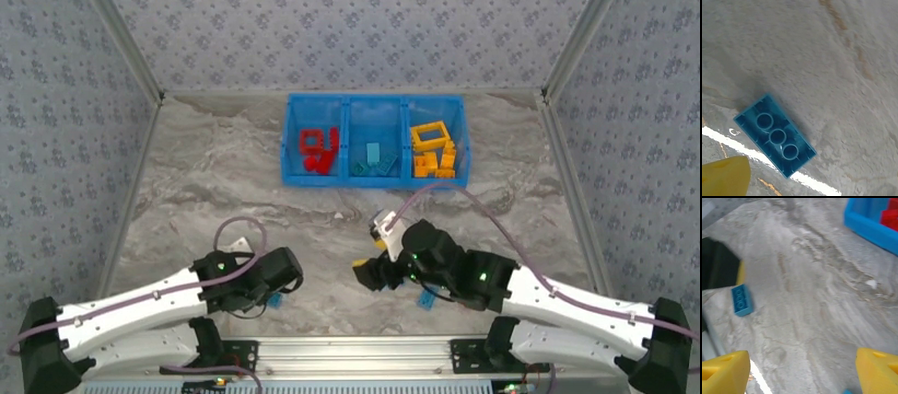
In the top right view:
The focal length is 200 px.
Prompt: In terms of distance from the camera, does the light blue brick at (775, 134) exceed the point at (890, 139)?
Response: No

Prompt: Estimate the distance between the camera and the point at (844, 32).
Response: Approx. 6.9 in

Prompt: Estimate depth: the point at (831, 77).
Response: Approx. 7.0 in

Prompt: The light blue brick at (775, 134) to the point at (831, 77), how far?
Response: Approx. 2.8 in

